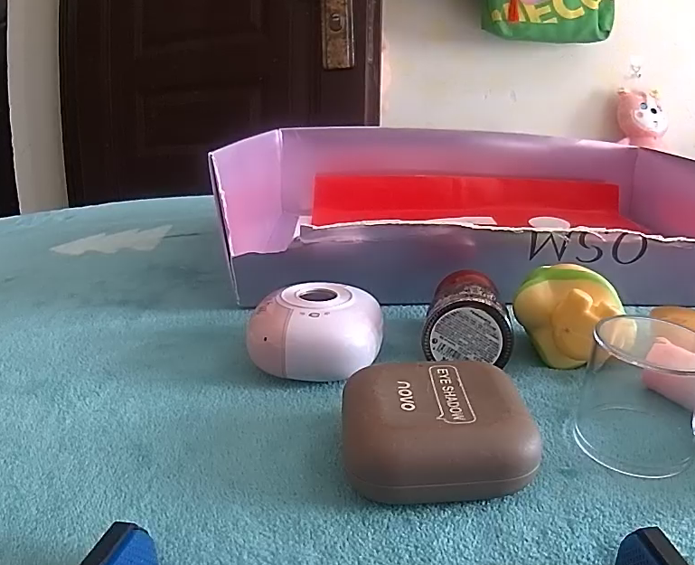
<question>What's the distance from my viewpoint to the yellow-green toy at (569, 314)? Roughly is fine.</question>
<answer>7 inches.</answer>
<question>What's the distance from my viewpoint to the point at (175, 459)? Roughly is fine.</question>
<answer>5 inches.</answer>
<question>What's the distance from my viewpoint to the dark round jar at (467, 330)? Roughly is fine.</question>
<answer>7 inches.</answer>
<question>What's the distance from my viewpoint to the point at (352, 14)? Roughly is fine.</question>
<answer>38 inches.</answer>
<question>What's the distance from my viewpoint to the point at (245, 233)? Roughly is fine.</question>
<answer>11 inches.</answer>
<question>What's the distance from my viewpoint to the brown eye-shadow case at (438, 434)? Roughly is fine.</question>
<answer>5 inches.</answer>
